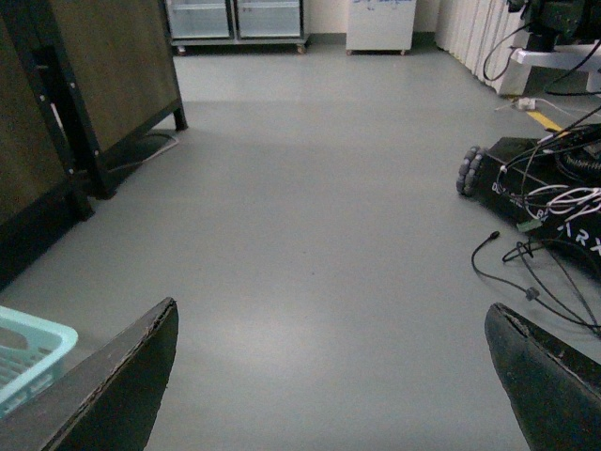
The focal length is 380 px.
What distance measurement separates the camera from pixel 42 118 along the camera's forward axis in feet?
3.167

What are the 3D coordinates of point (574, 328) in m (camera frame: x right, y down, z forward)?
(0.530, 0.190, 0.717)

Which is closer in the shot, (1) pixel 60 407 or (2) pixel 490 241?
(1) pixel 60 407

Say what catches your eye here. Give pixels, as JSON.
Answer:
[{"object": "basket", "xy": [28, 352]}]

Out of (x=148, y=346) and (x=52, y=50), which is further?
(x=52, y=50)

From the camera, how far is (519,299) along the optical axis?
792 mm

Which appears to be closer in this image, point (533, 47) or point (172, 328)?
point (172, 328)

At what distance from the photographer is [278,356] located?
700 millimetres

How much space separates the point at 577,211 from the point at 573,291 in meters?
0.174

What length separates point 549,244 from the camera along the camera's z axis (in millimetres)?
897

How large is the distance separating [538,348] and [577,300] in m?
0.889

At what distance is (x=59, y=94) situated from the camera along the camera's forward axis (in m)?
1.043

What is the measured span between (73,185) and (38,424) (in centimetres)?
119.7

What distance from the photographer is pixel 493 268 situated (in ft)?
2.901

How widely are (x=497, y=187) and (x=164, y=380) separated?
1086mm

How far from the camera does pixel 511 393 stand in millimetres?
89

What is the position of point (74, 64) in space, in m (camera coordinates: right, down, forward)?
(-0.655, -0.480, 1.072)

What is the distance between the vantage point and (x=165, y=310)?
0.297ft
